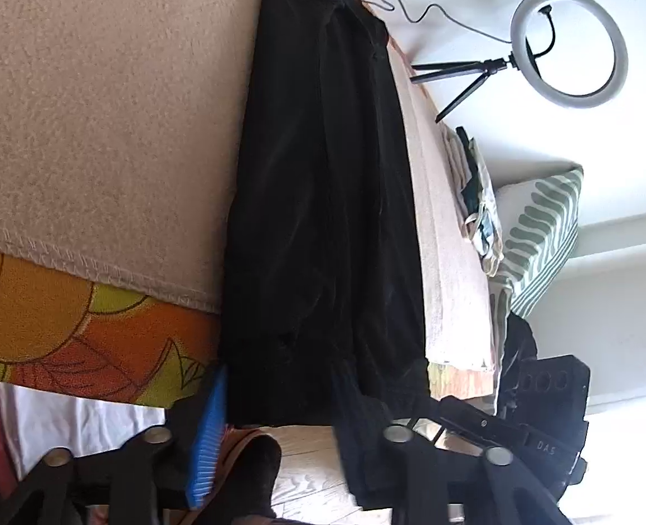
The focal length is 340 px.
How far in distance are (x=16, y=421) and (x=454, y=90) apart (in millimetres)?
1000

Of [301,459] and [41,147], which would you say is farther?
[301,459]

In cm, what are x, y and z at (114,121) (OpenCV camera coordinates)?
(-7.4, -5.4, 10.1)

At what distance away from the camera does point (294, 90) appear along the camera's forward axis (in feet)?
0.619

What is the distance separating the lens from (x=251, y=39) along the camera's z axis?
0.584 feet

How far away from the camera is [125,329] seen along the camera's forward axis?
0.094 m

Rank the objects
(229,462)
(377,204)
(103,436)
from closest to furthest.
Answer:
(377,204) < (103,436) < (229,462)

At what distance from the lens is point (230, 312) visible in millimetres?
122

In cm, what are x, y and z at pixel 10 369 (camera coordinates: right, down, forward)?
(-8.5, 2.9, 6.1)

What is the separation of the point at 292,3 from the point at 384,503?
0.311 m

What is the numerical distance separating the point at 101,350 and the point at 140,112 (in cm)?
9.0

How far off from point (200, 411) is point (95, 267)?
0.055 metres

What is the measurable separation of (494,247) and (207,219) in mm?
753

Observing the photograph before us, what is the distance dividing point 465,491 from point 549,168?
1150 millimetres

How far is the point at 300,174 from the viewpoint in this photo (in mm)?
175

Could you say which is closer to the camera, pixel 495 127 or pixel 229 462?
pixel 229 462

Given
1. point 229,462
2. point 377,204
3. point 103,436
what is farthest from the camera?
point 229,462

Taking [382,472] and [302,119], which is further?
[302,119]

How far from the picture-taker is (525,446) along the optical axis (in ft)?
0.621

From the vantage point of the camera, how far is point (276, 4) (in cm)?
19.9

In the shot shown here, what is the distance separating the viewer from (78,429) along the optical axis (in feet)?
1.015

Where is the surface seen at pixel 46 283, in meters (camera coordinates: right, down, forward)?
(-0.080, 0.005, 0.076)

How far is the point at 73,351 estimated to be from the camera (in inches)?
3.10
